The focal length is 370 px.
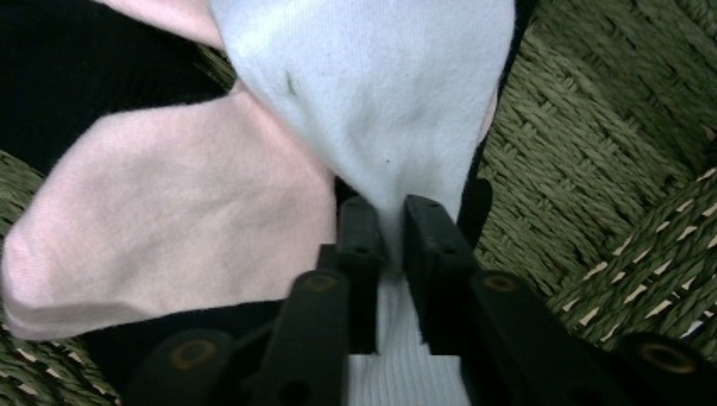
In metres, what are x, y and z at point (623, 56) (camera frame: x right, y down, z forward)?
(0.096, -0.053, 0.132)

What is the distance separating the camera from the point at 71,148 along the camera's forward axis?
4.12 inches

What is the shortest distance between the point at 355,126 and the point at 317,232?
0.060 metres

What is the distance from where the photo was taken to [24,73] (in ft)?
0.409

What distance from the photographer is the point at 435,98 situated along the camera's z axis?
85 millimetres

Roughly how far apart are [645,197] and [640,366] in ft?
0.389

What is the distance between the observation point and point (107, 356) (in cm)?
14.4

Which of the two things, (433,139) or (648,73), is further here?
(648,73)

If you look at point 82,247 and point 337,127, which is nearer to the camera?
point 337,127

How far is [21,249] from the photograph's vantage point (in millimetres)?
112

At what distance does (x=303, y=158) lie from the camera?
0.389 ft

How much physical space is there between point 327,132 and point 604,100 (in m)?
0.115

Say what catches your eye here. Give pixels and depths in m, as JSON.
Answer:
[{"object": "black garment", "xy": [68, 75], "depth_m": 0.123}, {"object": "pink sock", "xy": [168, 220], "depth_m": 0.120}, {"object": "white sock", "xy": [381, 93], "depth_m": 0.080}]

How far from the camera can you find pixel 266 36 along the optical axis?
76 millimetres

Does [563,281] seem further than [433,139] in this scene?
Yes

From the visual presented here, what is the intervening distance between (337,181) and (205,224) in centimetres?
4.7

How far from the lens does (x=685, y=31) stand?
0.129 meters

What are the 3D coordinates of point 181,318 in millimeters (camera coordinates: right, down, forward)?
(-69, 45, 143)
